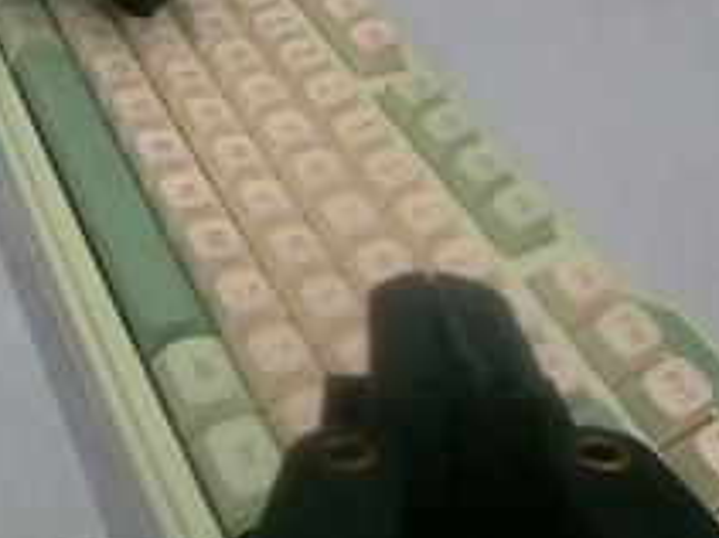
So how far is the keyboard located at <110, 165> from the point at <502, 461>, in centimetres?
16.1 centimetres
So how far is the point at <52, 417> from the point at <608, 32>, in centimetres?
31.8 centimetres
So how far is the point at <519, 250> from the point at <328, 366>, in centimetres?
6.9 centimetres
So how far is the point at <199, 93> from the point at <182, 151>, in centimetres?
2.7 centimetres
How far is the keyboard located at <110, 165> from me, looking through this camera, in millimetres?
207 millimetres
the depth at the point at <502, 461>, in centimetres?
7.9 centimetres
